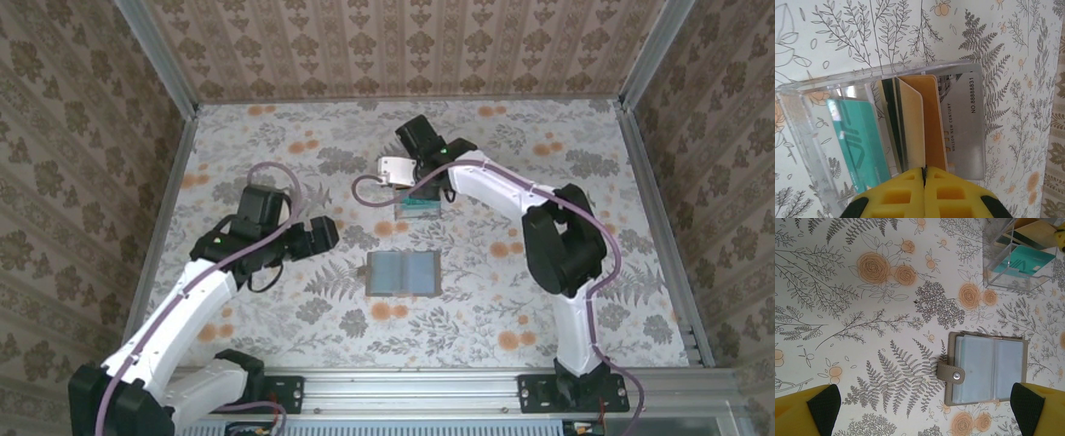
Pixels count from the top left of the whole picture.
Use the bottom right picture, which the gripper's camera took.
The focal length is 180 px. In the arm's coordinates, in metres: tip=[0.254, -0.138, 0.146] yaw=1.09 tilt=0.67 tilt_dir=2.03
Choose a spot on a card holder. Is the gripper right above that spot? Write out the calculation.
Card holder: pixel (988, 370)
Spot straight below the gripper: (878, 363)
Offset right in the picture ≈ 0.166 m
Offset up in the picture ≈ -0.020 m
Picture right, in the arm's axes = (cos(yaw), sin(yaw)) = (cos(1.09), sin(1.09)) = (0.462, 0.887)
Picture up, in the arm's axes = (-sin(yaw), cos(yaw)) = (-0.887, 0.462)
Move = offset right * picture right + offset up * picture up = 0.166 * (0.462, 0.887) + (-0.020) * (-0.887, 0.462) = (0.094, 0.138) m
New position = tip + move = (0.254, -0.138) + (0.094, 0.138) = (0.348, 0.000) m
Distance to move = sqrt(0.094^2 + 0.138^2) = 0.167 m
Lined up (within 0.02 m)? 0.167 >= 0.02, so no
